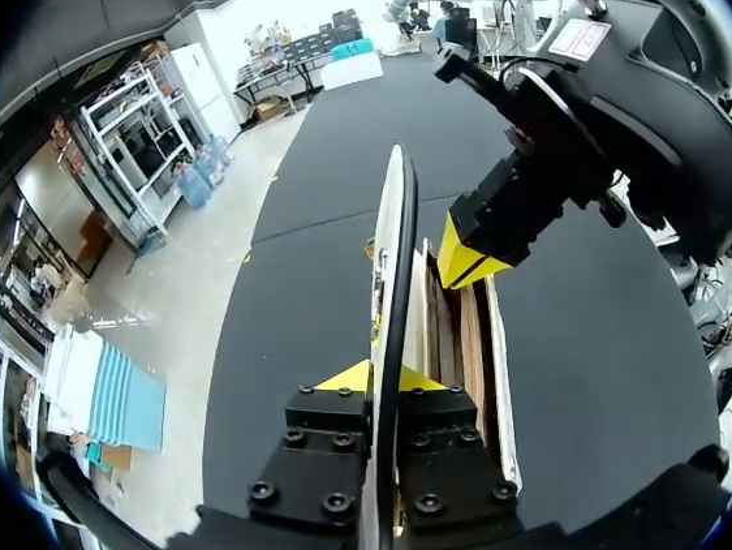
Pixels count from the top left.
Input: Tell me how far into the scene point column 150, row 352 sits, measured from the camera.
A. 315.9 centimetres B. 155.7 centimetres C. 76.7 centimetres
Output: B.
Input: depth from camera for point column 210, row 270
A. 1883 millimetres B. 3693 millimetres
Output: A.
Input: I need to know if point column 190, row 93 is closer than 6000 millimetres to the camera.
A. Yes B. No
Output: A.
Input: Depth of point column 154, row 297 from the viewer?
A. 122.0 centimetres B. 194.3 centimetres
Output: B.
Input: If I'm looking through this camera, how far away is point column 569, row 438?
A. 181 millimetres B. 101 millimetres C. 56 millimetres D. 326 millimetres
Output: A.
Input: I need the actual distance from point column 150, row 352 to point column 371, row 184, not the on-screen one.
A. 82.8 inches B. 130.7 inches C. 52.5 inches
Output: A.
